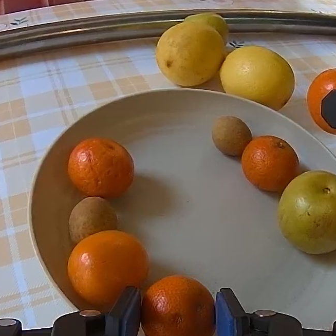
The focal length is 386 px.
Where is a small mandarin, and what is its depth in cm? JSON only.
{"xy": [270, 162], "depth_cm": 23.0}
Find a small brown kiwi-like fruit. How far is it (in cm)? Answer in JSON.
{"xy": [93, 218], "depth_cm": 19.3}
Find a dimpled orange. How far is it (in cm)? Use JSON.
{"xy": [178, 320], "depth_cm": 13.9}
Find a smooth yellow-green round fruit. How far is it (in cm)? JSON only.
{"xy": [317, 212], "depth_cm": 19.2}
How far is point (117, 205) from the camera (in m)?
0.23
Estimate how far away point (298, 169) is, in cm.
24.0
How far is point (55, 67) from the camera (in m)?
0.32
